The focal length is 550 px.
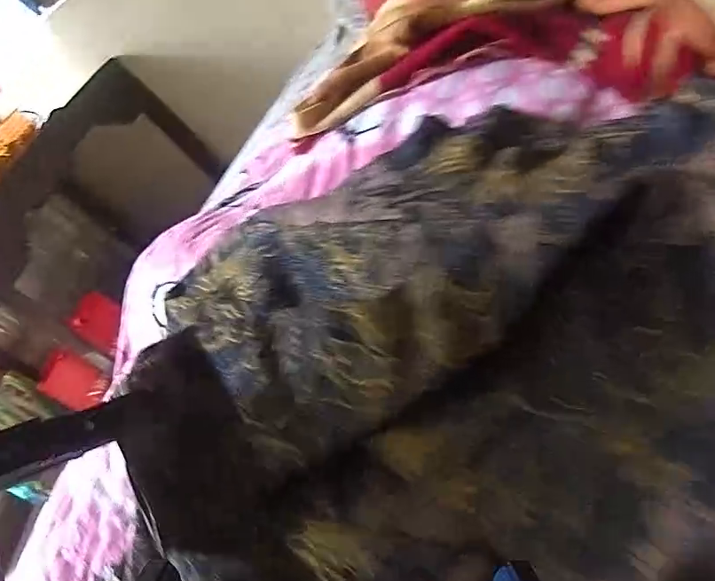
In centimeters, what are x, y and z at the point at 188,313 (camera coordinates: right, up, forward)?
(-9.9, -1.1, 31.3)

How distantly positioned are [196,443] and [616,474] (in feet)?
0.662

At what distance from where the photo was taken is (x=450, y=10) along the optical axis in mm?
293

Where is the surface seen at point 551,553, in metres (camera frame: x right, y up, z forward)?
(0.063, -0.080, 0.151)

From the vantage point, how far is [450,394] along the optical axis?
0.206 meters

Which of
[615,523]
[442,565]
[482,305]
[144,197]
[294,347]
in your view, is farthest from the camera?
[144,197]

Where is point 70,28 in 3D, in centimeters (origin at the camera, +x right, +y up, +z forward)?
(-88.1, 91.4, 146.2)

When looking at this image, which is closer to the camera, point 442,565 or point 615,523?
point 615,523

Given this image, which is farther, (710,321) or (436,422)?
(436,422)

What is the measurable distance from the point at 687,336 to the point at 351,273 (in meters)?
0.145

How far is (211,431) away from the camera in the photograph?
266mm

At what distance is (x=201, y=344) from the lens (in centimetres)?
29.4

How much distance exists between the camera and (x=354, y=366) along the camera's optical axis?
0.763ft

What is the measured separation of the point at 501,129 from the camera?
0.234 metres

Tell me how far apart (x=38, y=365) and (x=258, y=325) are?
207.2 cm

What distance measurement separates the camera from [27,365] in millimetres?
1905

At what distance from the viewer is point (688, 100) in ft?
0.620

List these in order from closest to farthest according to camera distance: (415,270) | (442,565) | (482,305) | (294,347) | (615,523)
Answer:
(615,523) → (442,565) → (482,305) → (415,270) → (294,347)

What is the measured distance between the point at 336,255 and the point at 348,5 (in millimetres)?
774

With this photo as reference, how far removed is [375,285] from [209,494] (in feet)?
0.424

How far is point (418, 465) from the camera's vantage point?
0.660 feet

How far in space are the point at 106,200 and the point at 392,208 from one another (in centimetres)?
227.2
